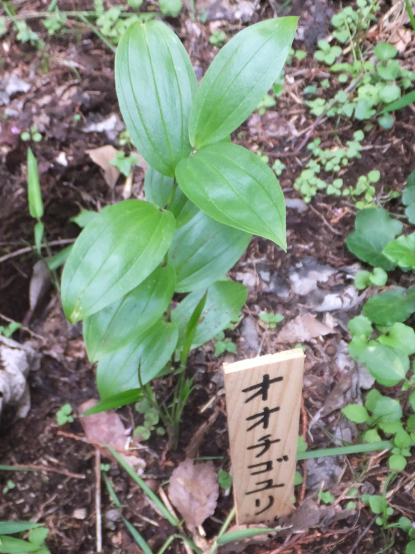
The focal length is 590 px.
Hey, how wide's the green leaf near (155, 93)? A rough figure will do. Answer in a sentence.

It measures about 4cm.

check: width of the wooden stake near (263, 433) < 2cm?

no

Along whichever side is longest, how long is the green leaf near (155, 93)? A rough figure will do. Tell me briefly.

Best guess, 9cm.

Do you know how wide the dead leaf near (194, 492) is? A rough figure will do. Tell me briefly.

Just about 4cm.

